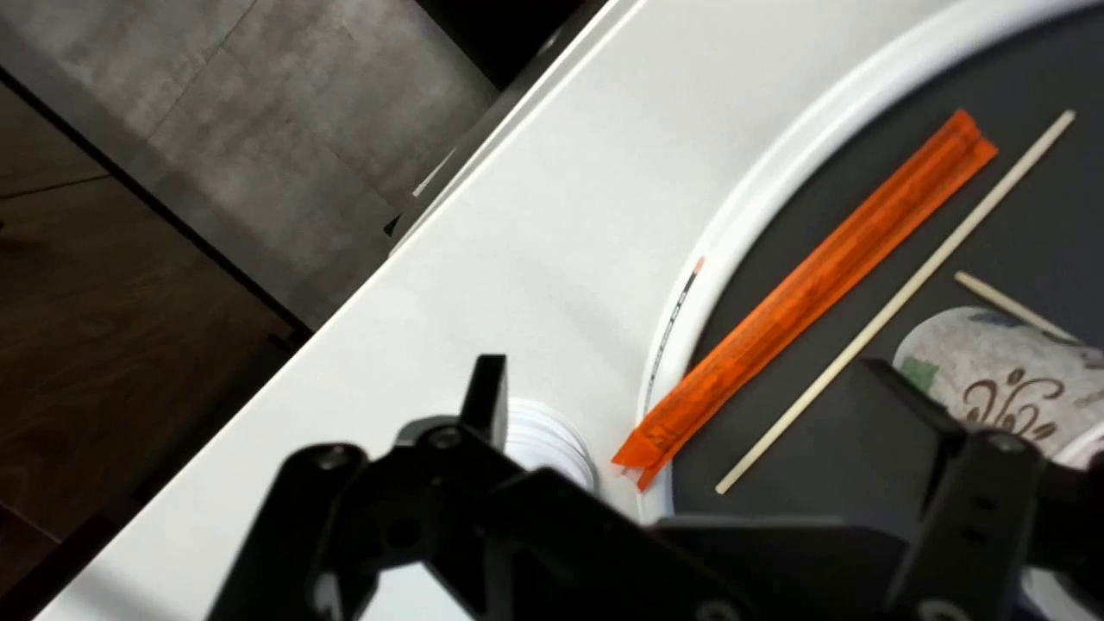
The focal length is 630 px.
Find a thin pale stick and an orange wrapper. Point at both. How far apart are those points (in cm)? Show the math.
Thin pale stick: at (897, 304), depth ≈ 28.2 cm
Orange wrapper: at (812, 294), depth ≈ 27.5 cm
Gap in the image plane ≈ 4.1 cm
Depth gap = 28.2 − 27.5 = 0.7 cm
Distance = √(gap in the image plane² + depth gap²) = √(4.1² + 0.7²) = 4.2 cm
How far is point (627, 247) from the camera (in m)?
0.304
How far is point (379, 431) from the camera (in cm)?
34.2
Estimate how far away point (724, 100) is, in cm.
28.0
